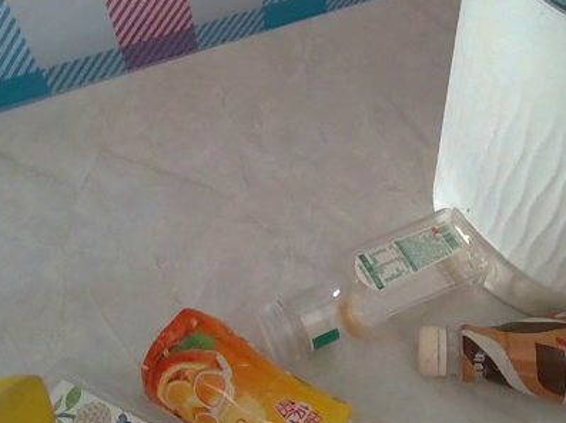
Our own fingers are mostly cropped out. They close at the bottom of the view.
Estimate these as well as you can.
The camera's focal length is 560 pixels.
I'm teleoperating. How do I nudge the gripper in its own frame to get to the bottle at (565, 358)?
0.147 m to the right, 0.170 m down and 0.195 m forward
